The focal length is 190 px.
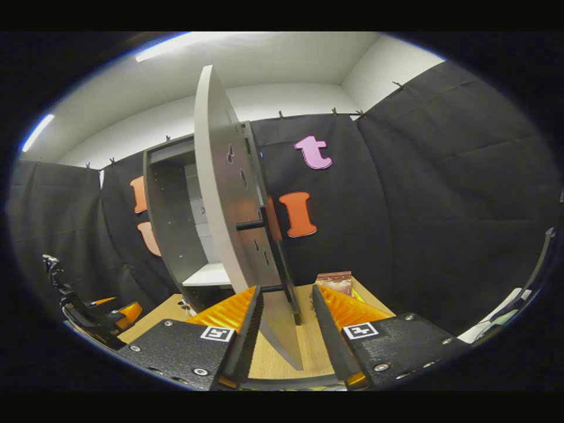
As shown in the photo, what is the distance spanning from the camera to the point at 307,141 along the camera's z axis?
110.0cm

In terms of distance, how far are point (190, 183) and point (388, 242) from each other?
1256 millimetres

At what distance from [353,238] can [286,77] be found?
1.917m

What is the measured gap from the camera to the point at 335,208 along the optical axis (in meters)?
1.096

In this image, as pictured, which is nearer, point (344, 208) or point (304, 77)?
point (344, 208)

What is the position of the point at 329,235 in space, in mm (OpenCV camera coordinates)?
(285, 166, 1094)

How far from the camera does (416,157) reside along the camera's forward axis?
0.795 m

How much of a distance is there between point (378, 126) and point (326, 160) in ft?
1.483

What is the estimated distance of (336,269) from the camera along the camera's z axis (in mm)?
1087

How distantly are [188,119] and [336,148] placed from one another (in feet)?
4.407

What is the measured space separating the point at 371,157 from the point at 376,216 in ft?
1.441

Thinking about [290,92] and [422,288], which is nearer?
[422,288]

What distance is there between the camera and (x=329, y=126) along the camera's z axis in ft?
3.647

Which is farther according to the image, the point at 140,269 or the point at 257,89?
the point at 257,89

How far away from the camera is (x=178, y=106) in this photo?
1.368m

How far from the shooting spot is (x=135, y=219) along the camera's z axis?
99.5cm

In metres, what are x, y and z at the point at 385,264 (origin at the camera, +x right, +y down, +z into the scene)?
(0.694, 0.394, 1.069)

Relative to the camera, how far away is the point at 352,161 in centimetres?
109.7

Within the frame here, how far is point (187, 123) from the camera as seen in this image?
1.369 meters

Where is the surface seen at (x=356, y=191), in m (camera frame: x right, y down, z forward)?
(0.464, -0.140, 1.092)

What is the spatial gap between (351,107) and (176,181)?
183.9cm
